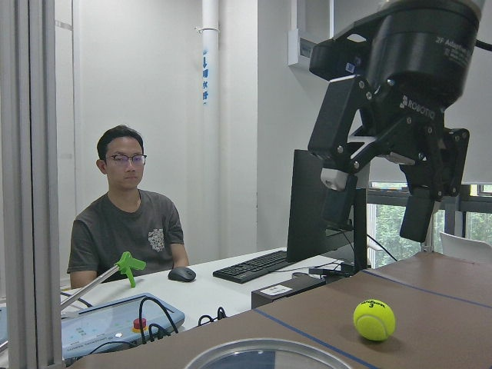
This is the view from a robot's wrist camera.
Can the hand, opened 16 cm, get around the tennis ball?
[A] No [B] Yes
Answer: [B]
Depth of the tennis ball from the viewer?
[A] 99.5 cm [B] 59.6 cm [C] 35.7 cm
Answer: [B]
